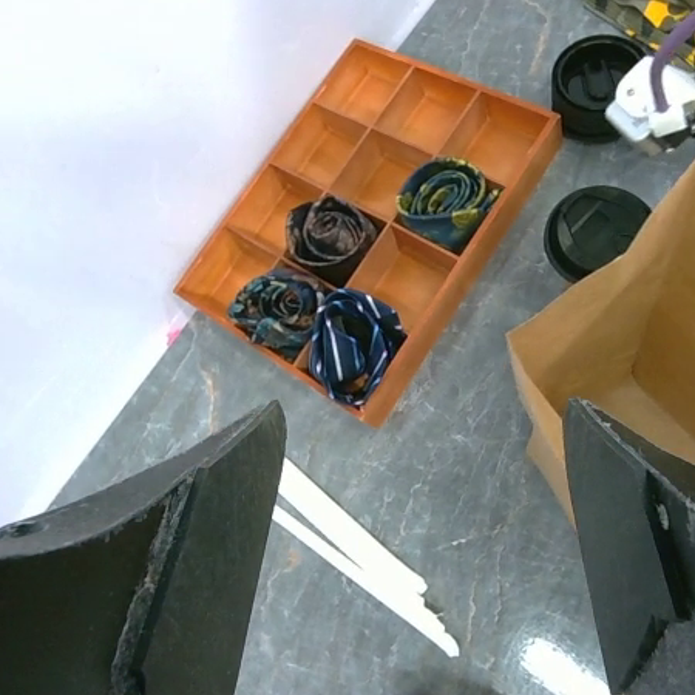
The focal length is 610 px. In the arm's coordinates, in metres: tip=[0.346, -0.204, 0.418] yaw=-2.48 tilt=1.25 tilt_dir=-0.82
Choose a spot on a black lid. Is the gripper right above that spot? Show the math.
Black lid: at (593, 224)
Spot straight below the gripper: (561, 518)
Error right in the image ~ 0.052 m
Error up in the image ~ 0.215 m
Image right, in the arm's axes = (cos(yaw), sin(yaw)) = (cos(-2.48), sin(-2.48)) = (-0.789, -0.614)
Image up, in the arm's axes = (-sin(yaw), cos(yaw)) = (0.614, -0.789)
Move = error right * image right + error up * image up = 0.052 * (-0.789, -0.614) + 0.215 * (0.614, -0.789) = (0.091, -0.202) m
New position = tip + move = (0.346, -0.204) + (0.091, -0.202) = (0.437, -0.406) m
Distance to move = sqrt(0.091**2 + (-0.202)**2) = 0.222 m
Lined up (within 0.02 m)? 0.222 >= 0.02, so no
